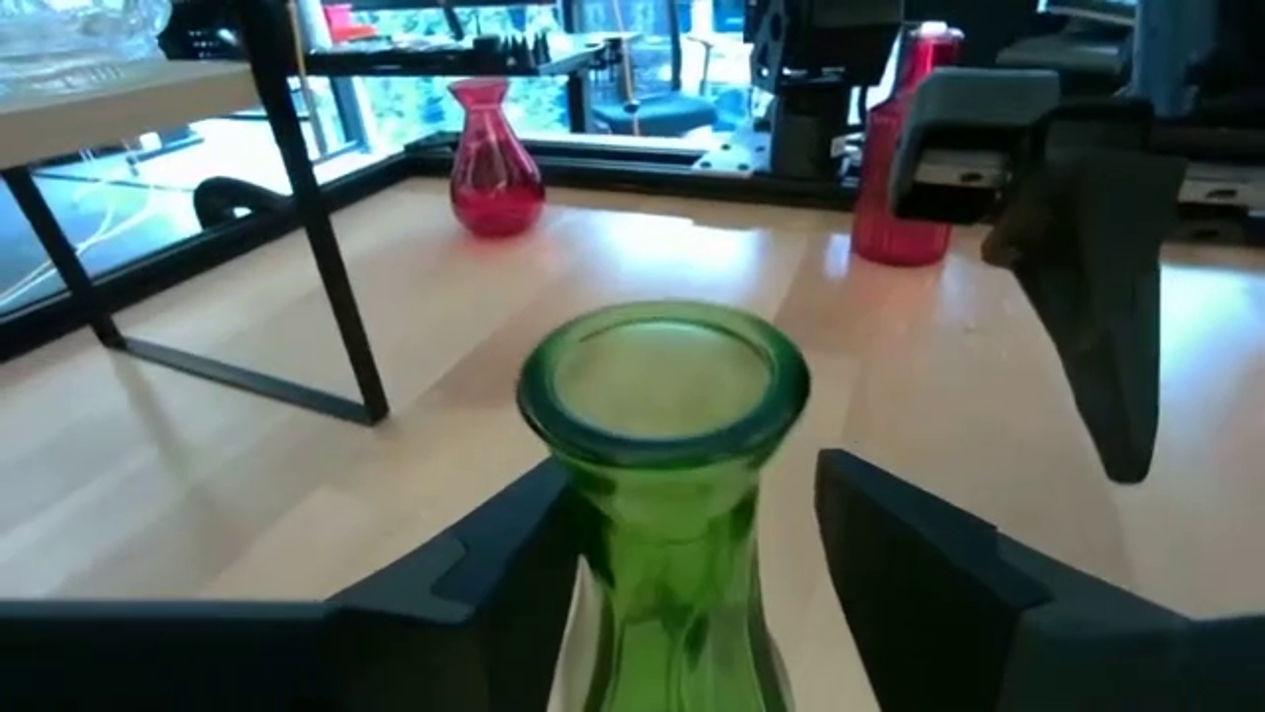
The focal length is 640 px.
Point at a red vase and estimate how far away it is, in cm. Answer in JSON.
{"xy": [499, 186], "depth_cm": 44.7}
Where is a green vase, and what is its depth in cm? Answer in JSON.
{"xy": [665, 384], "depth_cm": 8.0}
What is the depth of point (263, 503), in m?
0.243
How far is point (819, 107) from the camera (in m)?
0.453
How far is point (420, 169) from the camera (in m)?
0.606
